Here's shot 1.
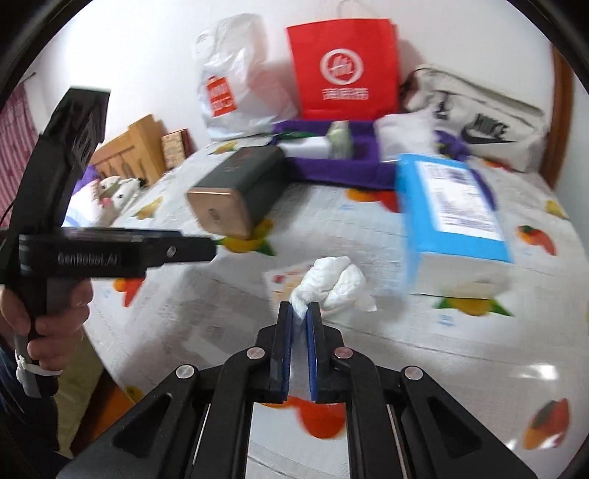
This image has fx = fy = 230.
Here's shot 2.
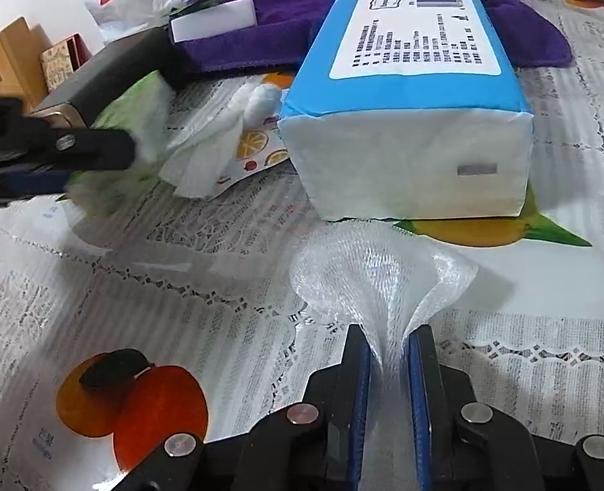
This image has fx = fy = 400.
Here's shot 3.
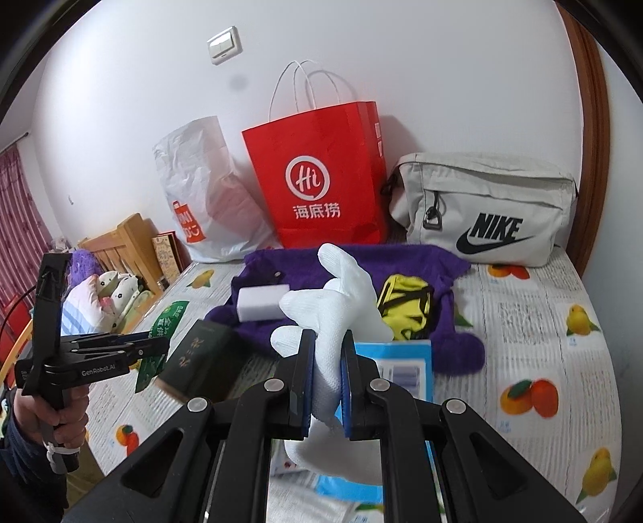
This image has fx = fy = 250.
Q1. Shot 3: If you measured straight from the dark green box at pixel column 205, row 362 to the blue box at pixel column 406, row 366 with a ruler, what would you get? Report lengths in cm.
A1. The blue box at pixel column 406, row 366 lies at a distance from the dark green box at pixel column 205, row 362 of about 22.5 cm.

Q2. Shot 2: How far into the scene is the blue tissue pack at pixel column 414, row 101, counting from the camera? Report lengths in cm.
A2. The camera is separated from the blue tissue pack at pixel column 414, row 101 by 11.9 cm.

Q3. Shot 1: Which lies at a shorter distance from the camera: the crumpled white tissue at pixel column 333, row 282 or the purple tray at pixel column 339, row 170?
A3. The crumpled white tissue at pixel column 333, row 282 and the purple tray at pixel column 339, row 170 differ in depth, and the closer of them is the crumpled white tissue.

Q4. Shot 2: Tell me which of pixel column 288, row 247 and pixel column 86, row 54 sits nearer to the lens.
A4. Measured from the camera, the closer of pixel column 288, row 247 and pixel column 86, row 54 is pixel column 288, row 247.

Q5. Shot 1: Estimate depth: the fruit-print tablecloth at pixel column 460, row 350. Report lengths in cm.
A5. The fruit-print tablecloth at pixel column 460, row 350 is at a depth of 13.2 cm.

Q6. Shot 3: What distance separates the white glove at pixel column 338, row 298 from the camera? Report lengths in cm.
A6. The camera is separated from the white glove at pixel column 338, row 298 by 12.8 cm.

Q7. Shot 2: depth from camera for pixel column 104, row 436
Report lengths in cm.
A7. Pixel column 104, row 436 is at a depth of 13.4 cm.

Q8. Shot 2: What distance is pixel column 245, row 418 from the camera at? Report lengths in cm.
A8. The picture puts pixel column 245, row 418 at a depth of 12.5 cm.

